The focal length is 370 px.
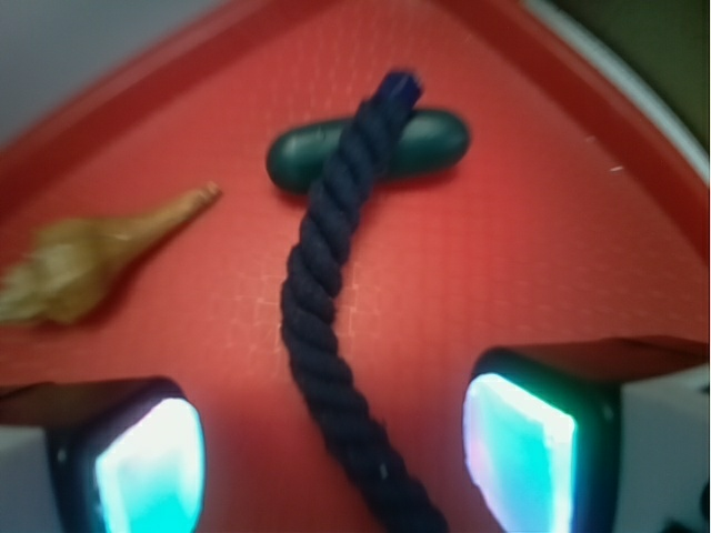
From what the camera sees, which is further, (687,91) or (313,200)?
(687,91)

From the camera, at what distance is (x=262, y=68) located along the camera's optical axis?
0.157 metres

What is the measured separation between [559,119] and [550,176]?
0.030 meters

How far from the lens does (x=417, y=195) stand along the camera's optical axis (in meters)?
0.143

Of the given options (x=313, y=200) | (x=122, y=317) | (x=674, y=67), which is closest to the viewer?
(x=313, y=200)

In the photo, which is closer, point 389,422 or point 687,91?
point 389,422

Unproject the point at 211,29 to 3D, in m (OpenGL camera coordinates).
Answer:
(-0.054, 0.105, -0.152)

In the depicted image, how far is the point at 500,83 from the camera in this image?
0.158 meters

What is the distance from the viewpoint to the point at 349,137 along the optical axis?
11.0cm

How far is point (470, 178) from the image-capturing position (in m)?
0.146

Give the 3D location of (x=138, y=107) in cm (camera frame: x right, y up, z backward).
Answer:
(-8.3, 6.9, -14.8)

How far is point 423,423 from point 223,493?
0.070 m

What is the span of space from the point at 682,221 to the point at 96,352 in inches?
9.33

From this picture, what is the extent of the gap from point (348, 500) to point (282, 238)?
93 mm

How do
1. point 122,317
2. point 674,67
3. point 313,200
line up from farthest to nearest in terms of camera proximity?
1. point 674,67
2. point 122,317
3. point 313,200

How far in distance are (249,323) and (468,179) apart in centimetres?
10.2

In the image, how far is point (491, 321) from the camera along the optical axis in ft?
0.432

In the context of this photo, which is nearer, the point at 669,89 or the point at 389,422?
the point at 389,422

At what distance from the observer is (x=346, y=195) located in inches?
4.22

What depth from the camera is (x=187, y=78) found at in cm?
15.2

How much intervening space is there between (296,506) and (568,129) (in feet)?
0.601

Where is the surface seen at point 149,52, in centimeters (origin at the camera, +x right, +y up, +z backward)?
(-8.0, 9.3, -14.7)

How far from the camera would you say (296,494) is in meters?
0.116
